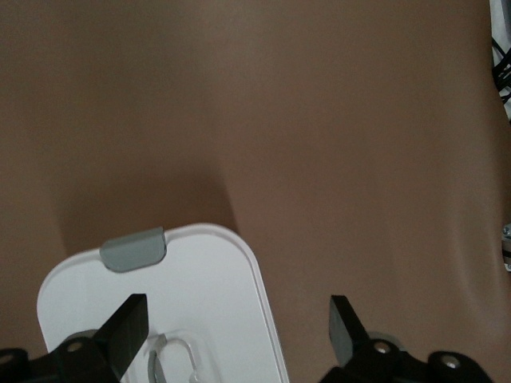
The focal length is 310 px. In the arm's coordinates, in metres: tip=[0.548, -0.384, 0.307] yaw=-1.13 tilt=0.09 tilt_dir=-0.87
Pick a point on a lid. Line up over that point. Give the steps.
Lid: at (213, 333)
Going straight down, the gripper lands at: (235, 245)
Gap right in the image ~ -0.025 m
Gap up in the image ~ -0.095 m
Image right, in the arm's axes = (cos(yaw), sin(yaw)) = (cos(-1.13), sin(-1.13)) = (0.427, -0.904)
Image up, in the arm's axes = (-sin(yaw), cos(yaw)) = (0.904, 0.427)
Move = gap right * image right + gap up * image up = -0.025 * (0.427, -0.904) + (-0.095) * (0.904, 0.427) = (-0.097, -0.018) m
Goal = tip + move = (0.548, -0.384) + (-0.097, -0.018) = (0.451, -0.402) m
Distance to move = sqrt((-0.097)**2 + (-0.018)**2) = 0.099 m
Already lined up (within 0.02 m)? 0.099 >= 0.02, so no
